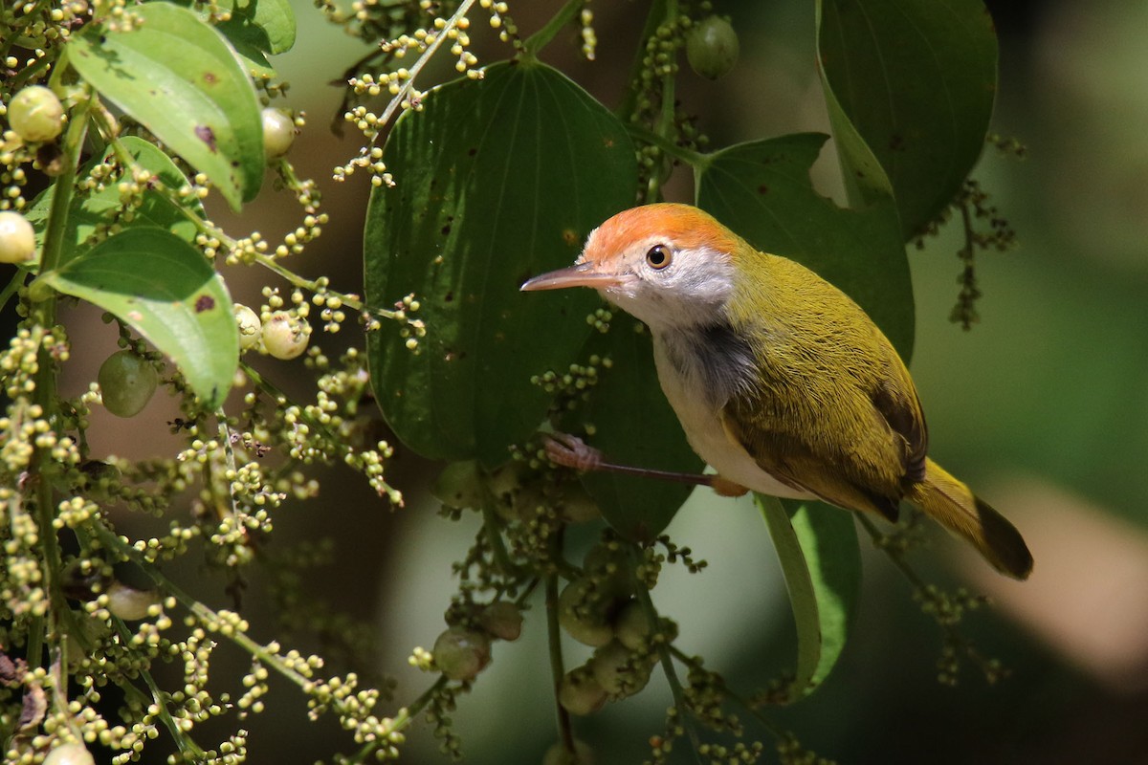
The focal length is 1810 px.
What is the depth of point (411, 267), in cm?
30.5
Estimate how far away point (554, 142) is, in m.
0.312
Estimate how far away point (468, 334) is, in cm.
31.1
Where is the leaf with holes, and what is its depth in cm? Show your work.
Position in the image: (482, 248)
Edges: (437, 454), (534, 62)
Span in pixels = √((534 − 437)² + (454 − 62)²) = 404 px
True span ≈ 6.9 cm
Depth = focal length × true span / span in pixels = 1810 × 6.9 / 404 = 30.9 cm
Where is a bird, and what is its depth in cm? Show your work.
Position in the image: (776, 374)
Edges: (593, 229), (1027, 574)
Span in pixels = √((1027 − 593)² + (574 − 229)²) = 554 px
True span ≈ 10.3 cm
Depth = focal length × true span / span in pixels = 1810 × 10.3 / 554 = 33.7 cm
